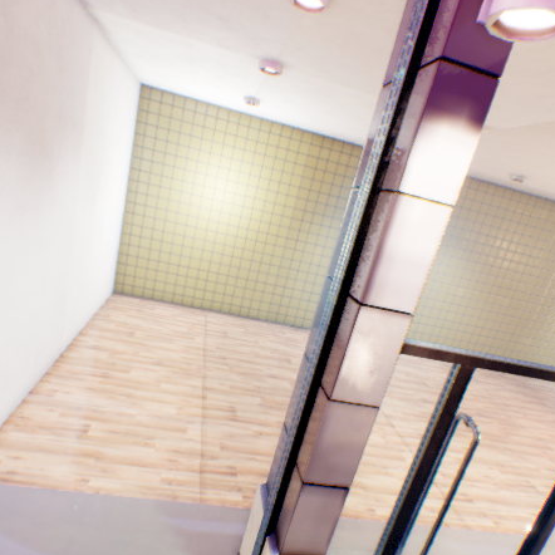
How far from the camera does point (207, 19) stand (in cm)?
412

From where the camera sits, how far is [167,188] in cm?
886

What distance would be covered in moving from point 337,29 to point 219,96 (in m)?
4.35

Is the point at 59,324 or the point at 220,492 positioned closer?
the point at 220,492

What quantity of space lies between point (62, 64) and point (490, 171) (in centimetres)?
762

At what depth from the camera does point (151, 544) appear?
313 centimetres

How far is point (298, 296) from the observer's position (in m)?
9.91

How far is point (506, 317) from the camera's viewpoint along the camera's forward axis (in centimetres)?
1100

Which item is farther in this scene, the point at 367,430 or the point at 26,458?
the point at 26,458

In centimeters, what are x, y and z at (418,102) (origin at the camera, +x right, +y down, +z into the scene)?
(64, -79, 197)

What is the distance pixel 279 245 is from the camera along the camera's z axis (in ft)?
31.3

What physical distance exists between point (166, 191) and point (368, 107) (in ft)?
15.6

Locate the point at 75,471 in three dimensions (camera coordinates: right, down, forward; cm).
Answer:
(-199, 192, 370)

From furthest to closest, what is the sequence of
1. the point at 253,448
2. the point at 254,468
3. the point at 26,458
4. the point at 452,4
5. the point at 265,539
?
the point at 253,448
the point at 254,468
the point at 26,458
the point at 265,539
the point at 452,4

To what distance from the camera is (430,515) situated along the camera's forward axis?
14.5 feet

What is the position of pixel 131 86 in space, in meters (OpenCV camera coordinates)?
(-2.64, -3.39, 7.48)

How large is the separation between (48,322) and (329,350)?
420 cm

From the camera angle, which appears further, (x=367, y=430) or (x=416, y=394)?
(x=416, y=394)

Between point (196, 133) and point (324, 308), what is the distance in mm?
7202

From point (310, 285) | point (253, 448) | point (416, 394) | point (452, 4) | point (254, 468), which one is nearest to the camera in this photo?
point (452, 4)

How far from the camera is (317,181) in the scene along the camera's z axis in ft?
30.7

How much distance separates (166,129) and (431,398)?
7635mm

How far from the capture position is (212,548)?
3.25 m
